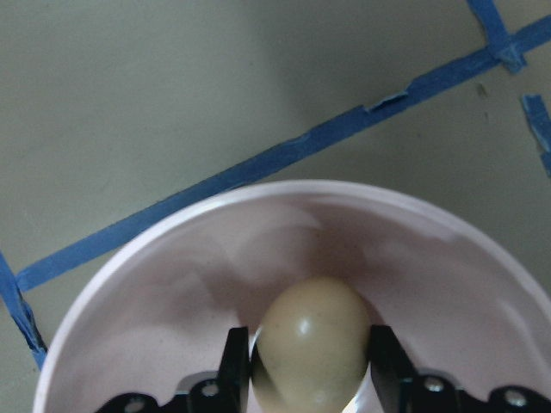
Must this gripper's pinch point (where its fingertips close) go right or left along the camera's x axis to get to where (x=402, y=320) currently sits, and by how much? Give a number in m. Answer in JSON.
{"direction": "right", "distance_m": 0.039}

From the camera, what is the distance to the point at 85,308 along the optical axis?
0.117 metres

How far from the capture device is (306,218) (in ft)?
0.489

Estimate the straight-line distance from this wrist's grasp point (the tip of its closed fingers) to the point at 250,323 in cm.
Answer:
2.7

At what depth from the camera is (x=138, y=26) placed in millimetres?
168

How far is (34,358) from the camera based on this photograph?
17.9 centimetres

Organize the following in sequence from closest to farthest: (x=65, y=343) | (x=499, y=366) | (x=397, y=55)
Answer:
(x=65, y=343) → (x=499, y=366) → (x=397, y=55)

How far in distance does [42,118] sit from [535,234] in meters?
0.218

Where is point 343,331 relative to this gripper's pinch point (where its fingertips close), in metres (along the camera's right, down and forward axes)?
(0.011, -0.014, -0.021)

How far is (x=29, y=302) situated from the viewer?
177 millimetres

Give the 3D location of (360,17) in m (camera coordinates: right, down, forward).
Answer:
(0.034, -0.079, 0.166)

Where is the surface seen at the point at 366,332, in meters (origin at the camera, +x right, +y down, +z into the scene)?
(0.032, 0.046, 0.144)

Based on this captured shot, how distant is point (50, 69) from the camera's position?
0.556 feet

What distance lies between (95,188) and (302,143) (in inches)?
3.62

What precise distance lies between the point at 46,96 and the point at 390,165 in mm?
150

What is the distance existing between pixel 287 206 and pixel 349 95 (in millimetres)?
59

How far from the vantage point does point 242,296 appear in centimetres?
16.5

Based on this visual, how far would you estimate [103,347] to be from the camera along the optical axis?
0.431ft

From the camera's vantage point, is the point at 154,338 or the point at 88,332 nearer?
the point at 88,332

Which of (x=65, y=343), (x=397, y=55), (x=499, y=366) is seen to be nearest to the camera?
(x=65, y=343)

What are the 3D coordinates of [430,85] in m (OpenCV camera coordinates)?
(0.064, -0.051, 0.168)

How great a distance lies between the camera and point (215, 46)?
0.168m

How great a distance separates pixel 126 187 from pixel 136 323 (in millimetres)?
60

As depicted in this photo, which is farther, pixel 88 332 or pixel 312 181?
pixel 312 181

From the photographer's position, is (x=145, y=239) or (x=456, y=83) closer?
(x=145, y=239)

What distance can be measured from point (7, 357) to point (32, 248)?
5.2cm
